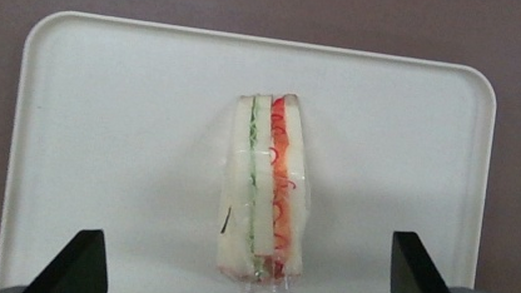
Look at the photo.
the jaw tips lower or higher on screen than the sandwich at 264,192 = lower
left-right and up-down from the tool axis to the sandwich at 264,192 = left 4 millimeters, down 52 millimeters
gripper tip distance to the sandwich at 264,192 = 175 millimeters
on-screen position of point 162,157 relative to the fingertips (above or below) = above
